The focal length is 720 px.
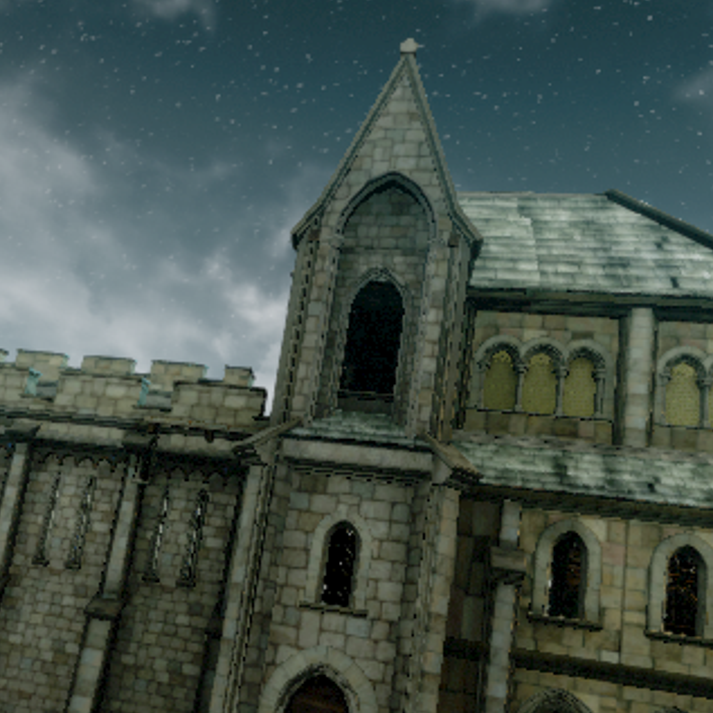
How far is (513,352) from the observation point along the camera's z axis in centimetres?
1984

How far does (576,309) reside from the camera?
19945mm

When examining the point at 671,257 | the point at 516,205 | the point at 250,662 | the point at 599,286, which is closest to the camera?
the point at 250,662

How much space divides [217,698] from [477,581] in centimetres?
630

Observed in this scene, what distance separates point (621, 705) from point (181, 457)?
11713 mm

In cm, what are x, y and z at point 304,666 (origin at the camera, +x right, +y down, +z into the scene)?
(-106, 658, 1445)

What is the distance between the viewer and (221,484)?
18.4m

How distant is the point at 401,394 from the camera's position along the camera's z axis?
17.3 metres

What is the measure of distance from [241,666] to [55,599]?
6.37m

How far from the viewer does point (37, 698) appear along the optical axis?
52.5 feet

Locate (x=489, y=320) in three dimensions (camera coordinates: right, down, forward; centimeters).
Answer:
(328, -76, 2016)

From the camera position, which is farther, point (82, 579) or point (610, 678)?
point (82, 579)

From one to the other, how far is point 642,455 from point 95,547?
1365 centimetres

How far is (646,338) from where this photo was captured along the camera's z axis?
19.5 meters

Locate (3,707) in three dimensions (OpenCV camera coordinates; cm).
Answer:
(-894, 885, 1589)

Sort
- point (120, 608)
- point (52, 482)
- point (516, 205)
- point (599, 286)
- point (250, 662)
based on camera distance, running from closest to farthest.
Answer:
point (250, 662) → point (120, 608) → point (52, 482) → point (599, 286) → point (516, 205)

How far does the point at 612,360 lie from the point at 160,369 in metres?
20.4

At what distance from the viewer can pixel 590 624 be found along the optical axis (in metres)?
15.5

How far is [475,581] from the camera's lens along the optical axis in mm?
16035

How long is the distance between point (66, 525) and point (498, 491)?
36.5ft

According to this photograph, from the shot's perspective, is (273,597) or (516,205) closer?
(273,597)

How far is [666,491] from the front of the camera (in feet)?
55.2
